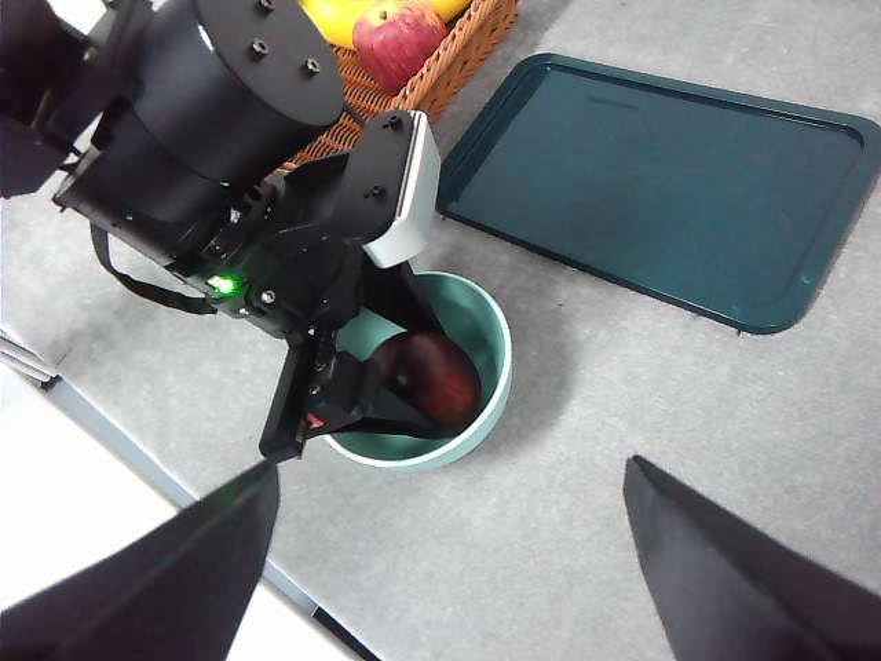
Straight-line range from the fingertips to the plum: 20.5 cm.
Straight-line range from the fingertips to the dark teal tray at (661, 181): 34.4 cm.
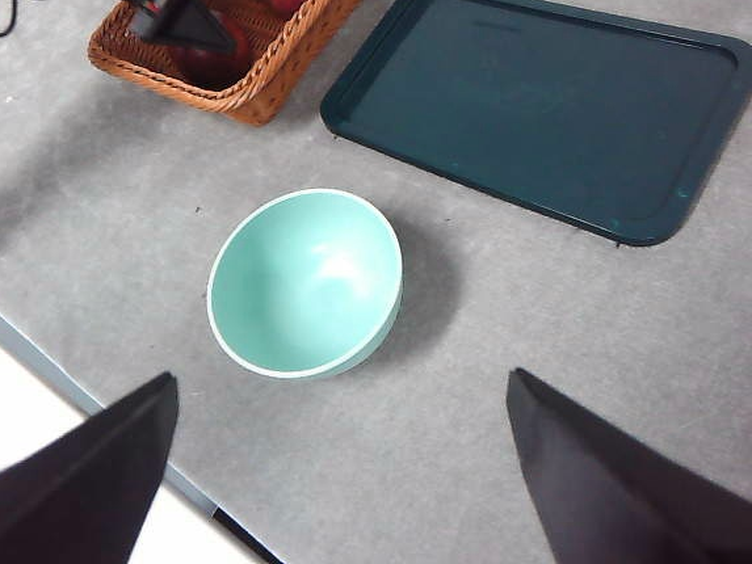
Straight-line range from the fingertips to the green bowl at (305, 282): 27.4 cm.
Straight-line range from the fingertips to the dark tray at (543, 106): 34.0 cm.
